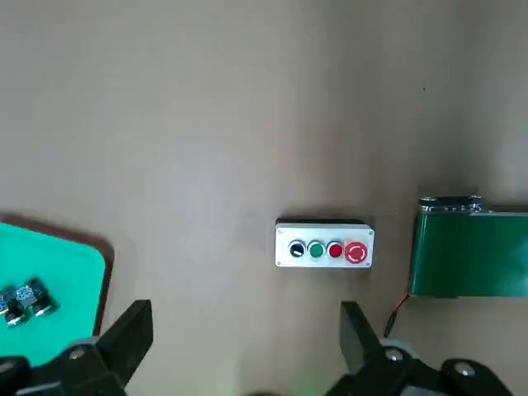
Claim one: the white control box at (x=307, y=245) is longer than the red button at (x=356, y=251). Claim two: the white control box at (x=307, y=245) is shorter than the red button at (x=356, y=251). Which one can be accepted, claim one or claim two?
claim one
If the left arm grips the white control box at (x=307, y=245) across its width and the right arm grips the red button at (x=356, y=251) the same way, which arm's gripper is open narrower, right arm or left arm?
right arm
